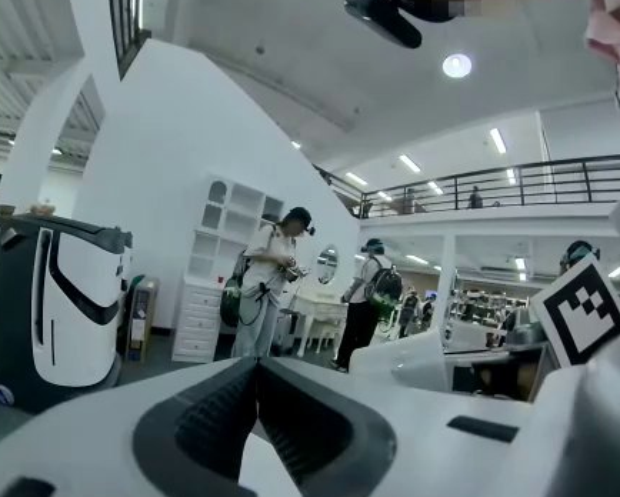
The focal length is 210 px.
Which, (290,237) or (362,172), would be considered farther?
(362,172)

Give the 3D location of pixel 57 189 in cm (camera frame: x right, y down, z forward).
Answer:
(-479.5, -125.2, 229.5)

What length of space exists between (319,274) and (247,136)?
2143mm

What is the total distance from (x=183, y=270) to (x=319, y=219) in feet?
6.522

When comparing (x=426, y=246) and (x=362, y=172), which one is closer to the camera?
(x=426, y=246)

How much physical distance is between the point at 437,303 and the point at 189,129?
493.8cm

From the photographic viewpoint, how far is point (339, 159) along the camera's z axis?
7.079 metres

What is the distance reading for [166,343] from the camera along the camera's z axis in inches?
68.30

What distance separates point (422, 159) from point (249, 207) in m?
6.730

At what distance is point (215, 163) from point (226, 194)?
1.507 ft

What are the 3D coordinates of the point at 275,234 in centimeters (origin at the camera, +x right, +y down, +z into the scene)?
(-28.3, -11.3, 174.8)

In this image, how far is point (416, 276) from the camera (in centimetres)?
649.6

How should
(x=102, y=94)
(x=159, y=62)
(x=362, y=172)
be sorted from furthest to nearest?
(x=362, y=172) > (x=159, y=62) > (x=102, y=94)

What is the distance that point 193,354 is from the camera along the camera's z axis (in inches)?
63.01

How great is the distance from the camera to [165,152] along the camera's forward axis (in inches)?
72.62

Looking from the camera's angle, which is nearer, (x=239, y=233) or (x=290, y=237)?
(x=290, y=237)

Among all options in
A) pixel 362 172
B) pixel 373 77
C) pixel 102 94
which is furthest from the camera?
pixel 362 172

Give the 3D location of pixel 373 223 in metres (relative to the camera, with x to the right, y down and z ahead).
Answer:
(1.665, -0.645, 5.707)

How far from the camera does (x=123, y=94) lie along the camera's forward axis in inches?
59.35

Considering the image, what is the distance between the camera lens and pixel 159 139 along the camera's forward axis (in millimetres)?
1798

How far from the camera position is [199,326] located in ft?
5.359

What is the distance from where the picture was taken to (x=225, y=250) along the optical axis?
2.185m

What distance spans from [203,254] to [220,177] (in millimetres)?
847
